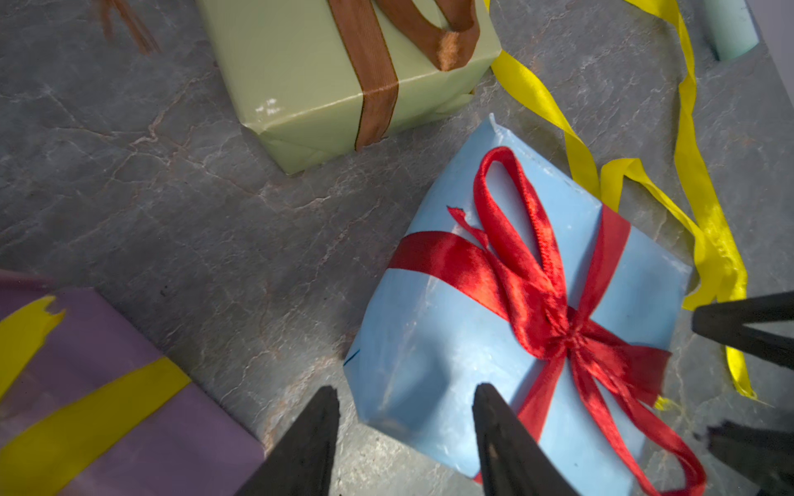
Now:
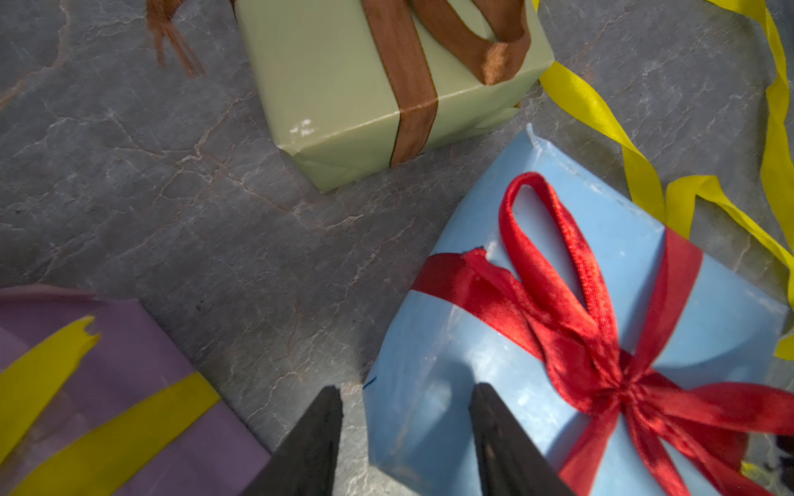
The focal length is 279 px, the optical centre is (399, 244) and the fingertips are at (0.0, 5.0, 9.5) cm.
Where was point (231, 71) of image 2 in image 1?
[185, 49]
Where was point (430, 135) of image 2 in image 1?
[393, 118]
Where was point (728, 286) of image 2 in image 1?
[648, 252]
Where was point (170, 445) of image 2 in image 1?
[143, 422]
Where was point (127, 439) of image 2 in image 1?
[100, 415]
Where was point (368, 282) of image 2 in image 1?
[337, 261]
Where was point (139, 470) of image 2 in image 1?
[114, 444]
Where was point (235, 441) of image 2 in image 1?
[209, 420]
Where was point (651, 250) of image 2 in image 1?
[591, 223]
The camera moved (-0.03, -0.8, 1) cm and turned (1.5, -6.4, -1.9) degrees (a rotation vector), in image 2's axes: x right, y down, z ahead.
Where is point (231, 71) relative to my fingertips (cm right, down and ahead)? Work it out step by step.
Same point in image 1: (185, 49)
Lens distortion: small
With the camera's turn undone = (185, 49) rotated by (-1.5, 6.4, 1.9) degrees = (239, 67)
Shift in x = 239 - 231 = 8 px, too small to triangulate
Depth by eye ~ 17.6 cm
Right of the camera ~ -10.7 cm
Down from the camera ~ -10.3 cm
Offset = (right, down, depth) - fingertips = (-10.7, -10.3, 17.6) - (0.0, 5.0, 9.5) = (-10.7, -15.3, 8.1) cm
Between the fingers? no
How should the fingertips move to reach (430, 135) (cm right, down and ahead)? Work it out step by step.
Same point in image 1: (393, 118)
Lens distortion: small
With the camera's turn undone = (393, 118) rotated by (-1.5, 6.4, 1.9) degrees = (428, 127)
Shift in y = 127 - 135 = -8 px, too small to triangulate
Depth by eye ~ 14.6 cm
Right of the camera ~ 1.6 cm
Down from the camera ~ -5.3 cm
Offset = (right, down, depth) - fingertips = (1.6, -5.3, 14.6) - (0.0, 5.0, 9.5) = (1.6, -10.3, 5.1) cm
Between the fingers? no
